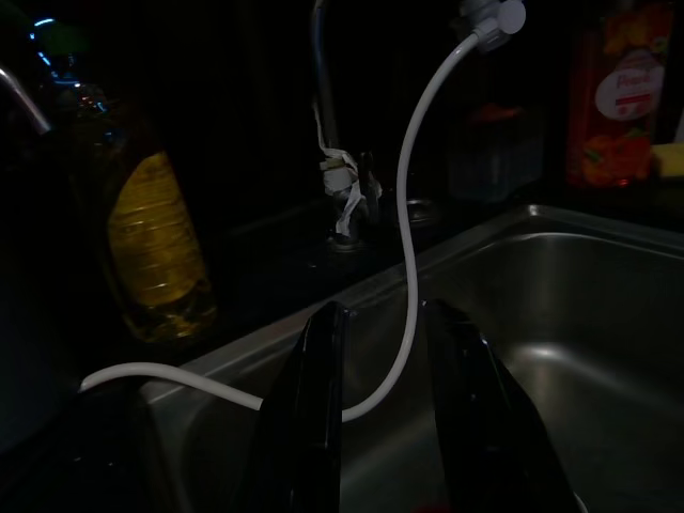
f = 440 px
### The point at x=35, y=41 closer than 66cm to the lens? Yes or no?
Yes.

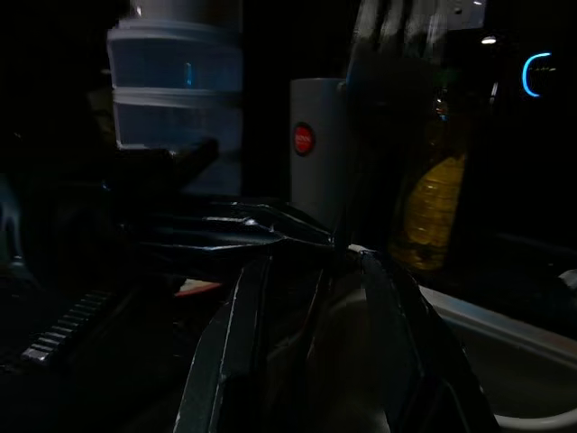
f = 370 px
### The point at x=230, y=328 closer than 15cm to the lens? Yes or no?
Yes.

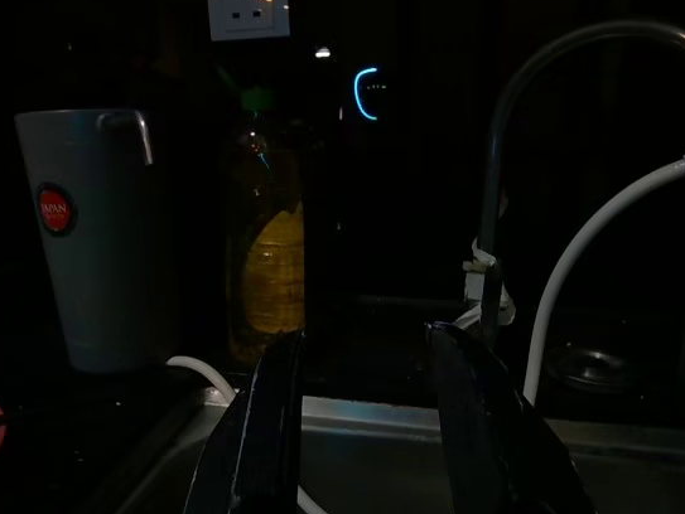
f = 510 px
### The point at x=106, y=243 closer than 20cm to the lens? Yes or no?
No.

